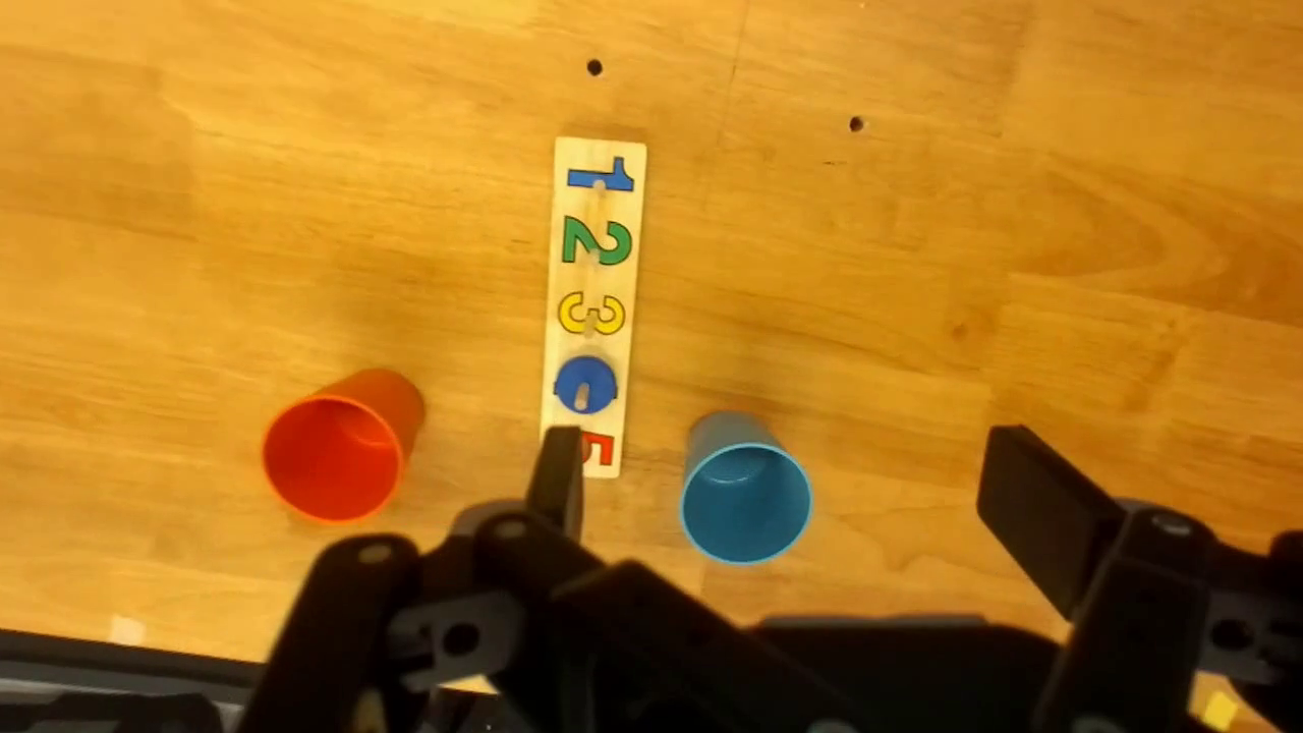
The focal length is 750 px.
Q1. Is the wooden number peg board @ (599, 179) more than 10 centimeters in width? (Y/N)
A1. N.

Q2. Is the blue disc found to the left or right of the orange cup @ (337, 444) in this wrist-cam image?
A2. Right.

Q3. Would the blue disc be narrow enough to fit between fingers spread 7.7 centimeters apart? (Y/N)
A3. Y.

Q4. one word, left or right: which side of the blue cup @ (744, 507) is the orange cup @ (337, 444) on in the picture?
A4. Left.

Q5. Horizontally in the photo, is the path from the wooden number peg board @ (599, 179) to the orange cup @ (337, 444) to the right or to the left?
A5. Left.

